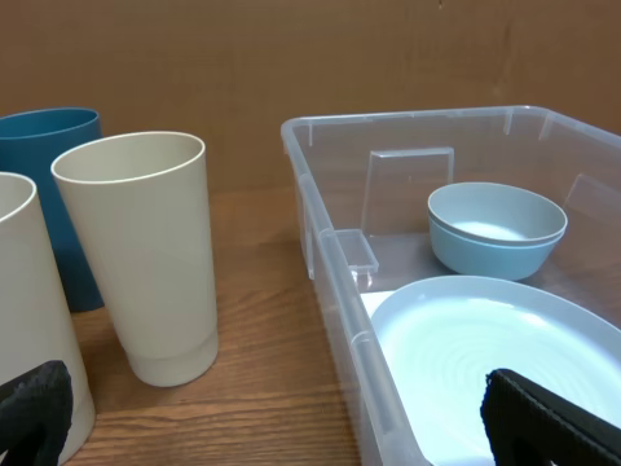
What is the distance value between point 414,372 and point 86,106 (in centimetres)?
50.1

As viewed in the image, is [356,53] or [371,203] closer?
[371,203]

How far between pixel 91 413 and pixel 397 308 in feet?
0.760

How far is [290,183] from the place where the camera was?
24.63 inches

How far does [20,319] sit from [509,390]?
205 mm

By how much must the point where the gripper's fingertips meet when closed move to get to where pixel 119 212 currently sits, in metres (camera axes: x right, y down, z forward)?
(-0.094, -0.045, 0.122)

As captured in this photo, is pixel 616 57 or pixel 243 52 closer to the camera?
pixel 243 52

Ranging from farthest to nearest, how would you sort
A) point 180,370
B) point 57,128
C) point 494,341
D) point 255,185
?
point 255,185 → point 57,128 → point 494,341 → point 180,370

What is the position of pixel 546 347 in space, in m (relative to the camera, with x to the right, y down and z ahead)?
(0.172, 0.084, 0.317)

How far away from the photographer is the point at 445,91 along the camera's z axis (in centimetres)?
60.1

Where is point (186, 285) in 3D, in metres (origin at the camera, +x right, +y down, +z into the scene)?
(-0.079, 0.033, 0.262)

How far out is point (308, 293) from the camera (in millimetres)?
401

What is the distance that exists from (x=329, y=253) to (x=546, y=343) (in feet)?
0.659

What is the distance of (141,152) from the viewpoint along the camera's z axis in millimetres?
285

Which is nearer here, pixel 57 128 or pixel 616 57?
pixel 57 128

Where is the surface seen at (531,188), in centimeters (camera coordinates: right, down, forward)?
(23.9, -4.9, 47.2)

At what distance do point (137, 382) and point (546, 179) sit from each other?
44.1 centimetres

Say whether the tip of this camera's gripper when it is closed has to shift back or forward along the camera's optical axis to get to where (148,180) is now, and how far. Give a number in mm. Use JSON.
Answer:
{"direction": "forward", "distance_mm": 118}

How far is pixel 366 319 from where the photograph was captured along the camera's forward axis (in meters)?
0.181

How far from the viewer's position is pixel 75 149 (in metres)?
0.256

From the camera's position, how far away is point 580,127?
1.372 ft

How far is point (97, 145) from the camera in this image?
26.9 centimetres

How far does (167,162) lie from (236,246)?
0.200m

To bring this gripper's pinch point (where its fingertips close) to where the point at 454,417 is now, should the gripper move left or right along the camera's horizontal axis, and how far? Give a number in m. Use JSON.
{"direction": "right", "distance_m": 0.098}

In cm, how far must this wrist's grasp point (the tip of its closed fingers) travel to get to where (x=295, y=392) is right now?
22.0

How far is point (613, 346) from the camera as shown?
0.304 m

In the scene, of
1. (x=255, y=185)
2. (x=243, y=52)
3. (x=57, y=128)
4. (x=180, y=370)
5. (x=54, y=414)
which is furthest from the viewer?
(x=255, y=185)
